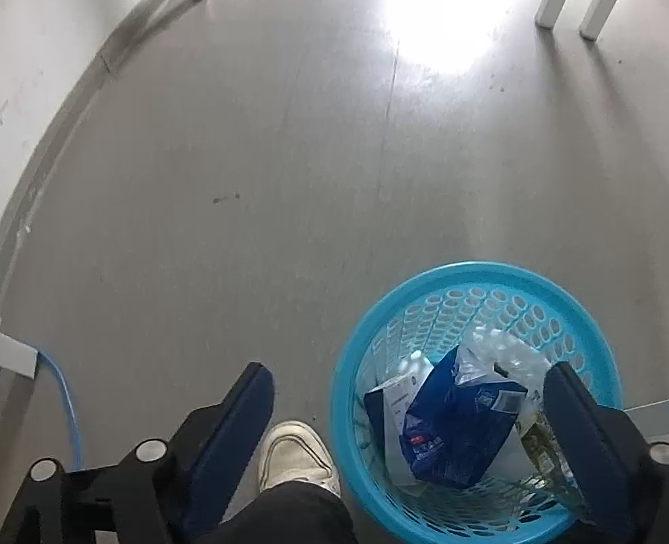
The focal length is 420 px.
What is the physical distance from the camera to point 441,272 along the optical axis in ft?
1.176

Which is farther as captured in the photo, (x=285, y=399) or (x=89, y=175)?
(x=89, y=175)

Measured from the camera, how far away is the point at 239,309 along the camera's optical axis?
0.601 meters

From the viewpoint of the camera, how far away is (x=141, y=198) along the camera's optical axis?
2.240 feet

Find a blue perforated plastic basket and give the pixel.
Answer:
[382, 358]

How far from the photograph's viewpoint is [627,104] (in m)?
0.786

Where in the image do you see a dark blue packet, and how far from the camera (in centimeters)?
[456,432], 37.0 centimeters

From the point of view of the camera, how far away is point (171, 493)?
0.081 meters

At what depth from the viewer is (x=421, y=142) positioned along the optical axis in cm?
72.0

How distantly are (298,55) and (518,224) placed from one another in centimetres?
58.6

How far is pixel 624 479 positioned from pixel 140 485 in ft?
0.351

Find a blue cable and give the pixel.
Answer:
[67,397]

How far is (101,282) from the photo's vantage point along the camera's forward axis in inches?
24.43

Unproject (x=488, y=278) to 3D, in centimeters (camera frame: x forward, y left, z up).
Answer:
(36.6, -14.2, -0.7)

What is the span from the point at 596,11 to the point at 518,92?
1.437ft

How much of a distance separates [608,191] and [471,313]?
20.16 inches

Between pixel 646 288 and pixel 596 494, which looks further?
pixel 646 288

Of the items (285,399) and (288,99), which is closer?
(285,399)

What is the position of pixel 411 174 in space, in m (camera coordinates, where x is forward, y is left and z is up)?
(0.691, -0.129, 0.168)

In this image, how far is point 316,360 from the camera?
568mm
